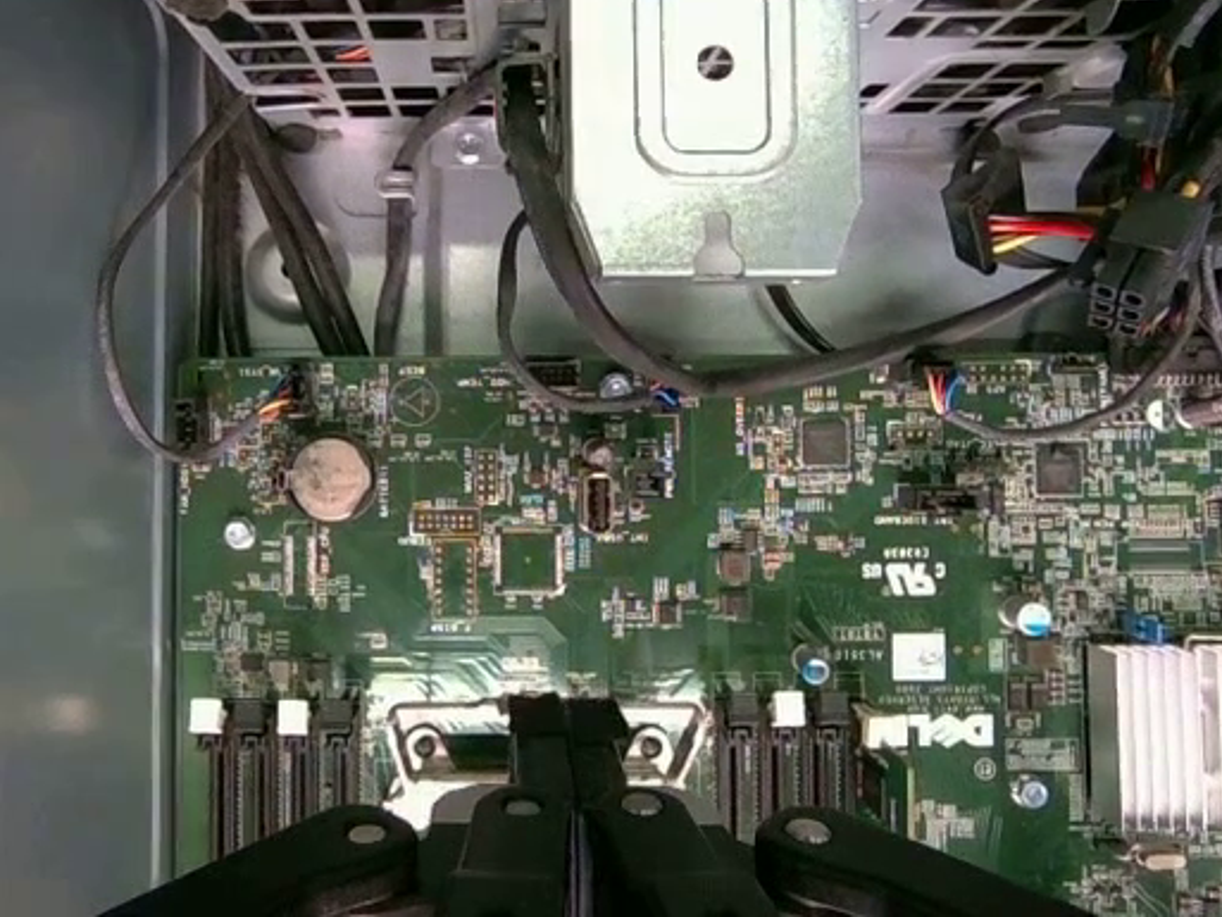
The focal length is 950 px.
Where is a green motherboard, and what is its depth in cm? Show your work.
Pixel: (846, 606)
Opposite edges: (177, 603), (1179, 649)
Span in pixels = sqrt((1179 - 177)**2 + (649 - 603)**2) = 1003 px
Real span ~ 24.5 cm
Distance from the camera = focal length * real span / span in pixels = 950 * 24.5 / 1003 = 23.2 cm
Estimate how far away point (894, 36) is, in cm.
19.1
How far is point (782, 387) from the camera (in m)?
0.228
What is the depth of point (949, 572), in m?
0.233
